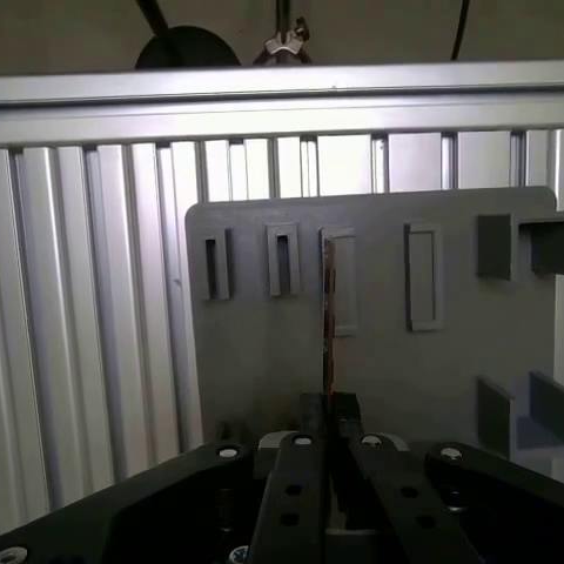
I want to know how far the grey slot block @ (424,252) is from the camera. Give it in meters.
Looks like 0.250 meters.
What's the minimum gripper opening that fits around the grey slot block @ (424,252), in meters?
Around 0.020 meters across.
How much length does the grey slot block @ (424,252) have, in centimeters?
I'd put the grey slot block @ (424,252) at 5.8 centimeters.
